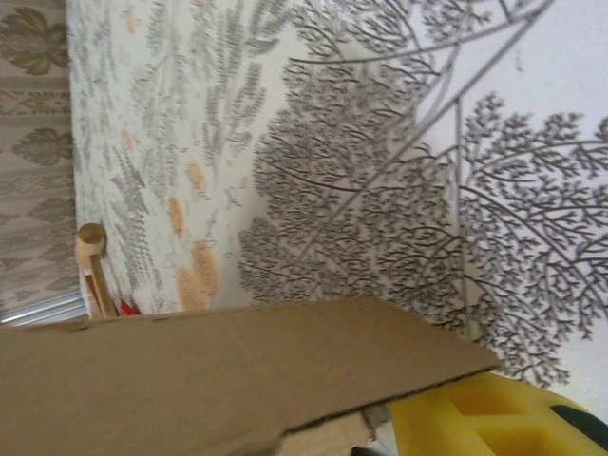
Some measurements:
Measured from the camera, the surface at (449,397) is 7.1 cm away.
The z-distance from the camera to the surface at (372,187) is 9.6 cm.
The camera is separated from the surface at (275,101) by 11.8 cm.
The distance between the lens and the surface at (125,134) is 25.4 cm.
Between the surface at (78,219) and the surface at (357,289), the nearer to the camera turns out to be the surface at (357,289).
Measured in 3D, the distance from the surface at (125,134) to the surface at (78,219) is 35.9 cm.
